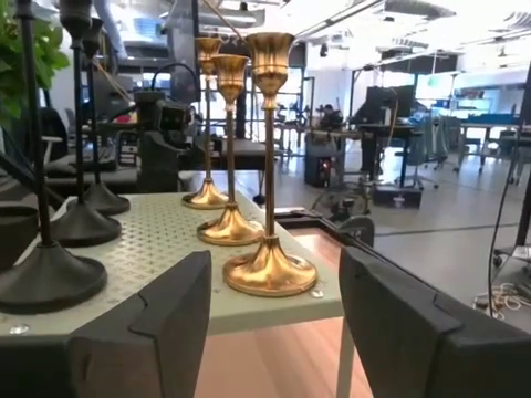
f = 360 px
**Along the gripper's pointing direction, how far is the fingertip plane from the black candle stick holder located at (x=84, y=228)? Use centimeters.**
The along-axis distance from the fingertips to the black candle stick holder located at (x=84, y=228) works out to 18.9 cm.

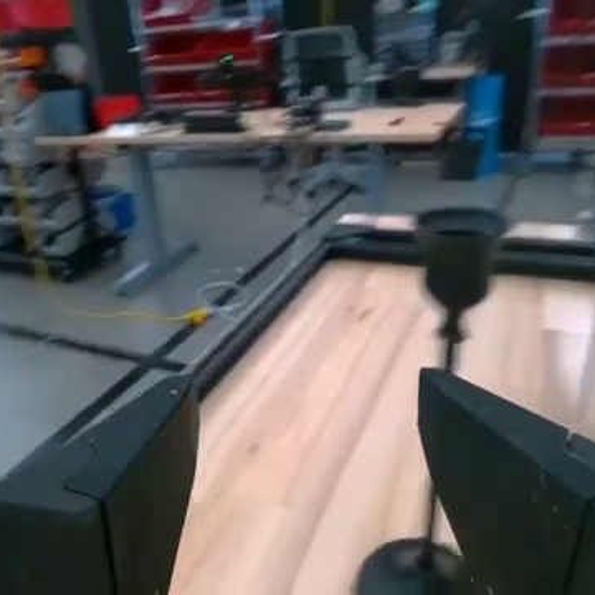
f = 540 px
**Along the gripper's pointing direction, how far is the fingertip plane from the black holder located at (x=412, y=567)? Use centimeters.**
The along-axis distance from the fingertips to the black holder located at (x=412, y=567) works out to 10.9 cm.

